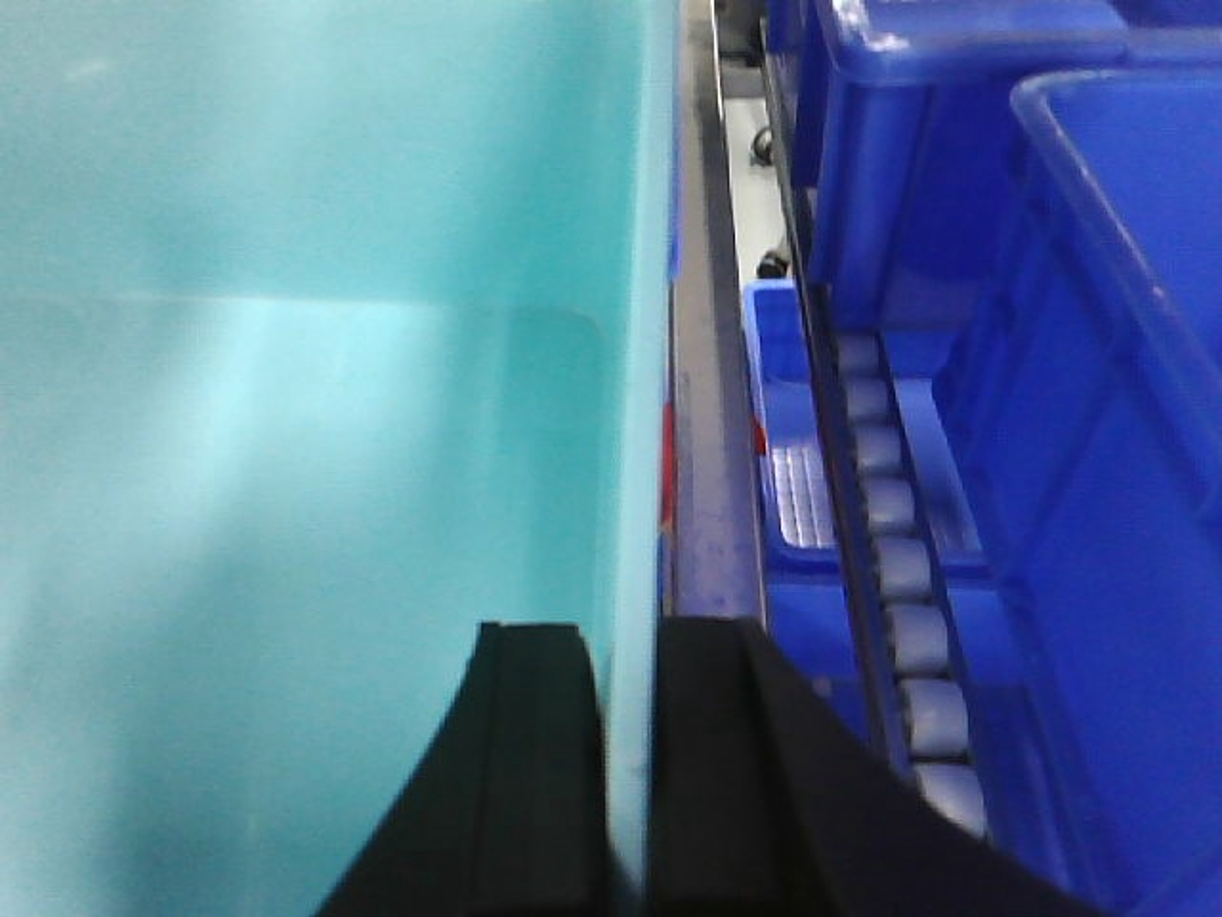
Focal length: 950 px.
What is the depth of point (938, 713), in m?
0.378
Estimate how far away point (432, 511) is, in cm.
21.9
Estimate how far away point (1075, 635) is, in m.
0.349
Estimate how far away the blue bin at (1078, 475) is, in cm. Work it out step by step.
Real size ≈ 28.6 cm
Edges: (1078, 73), (1078, 831)
Size in the image = 831 − 73 = 758 px
Depth = focal length × real size ÷ size in the image = 950 × 28.6 ÷ 758 = 35.8 cm
